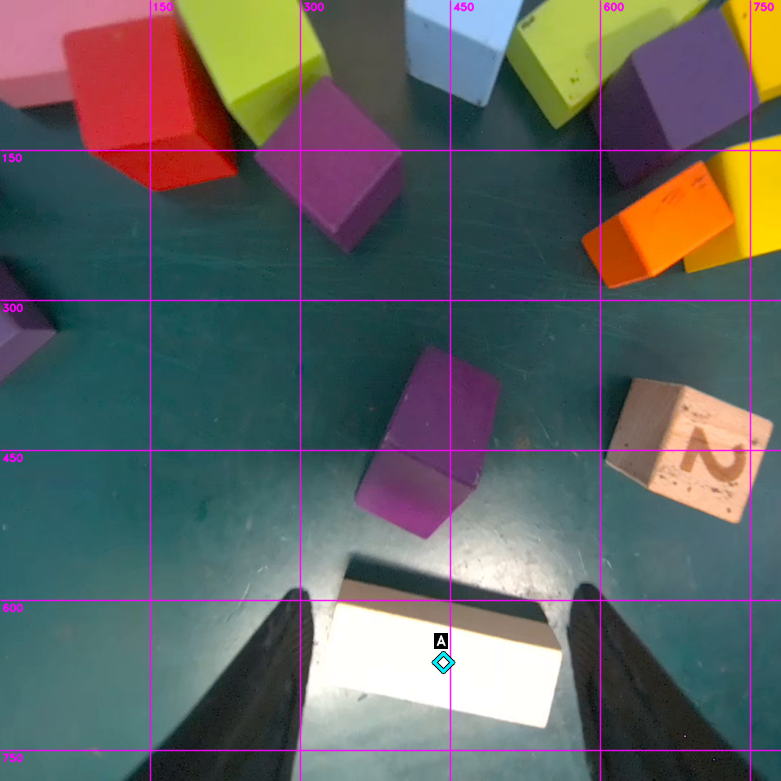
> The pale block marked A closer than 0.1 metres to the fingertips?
Yes
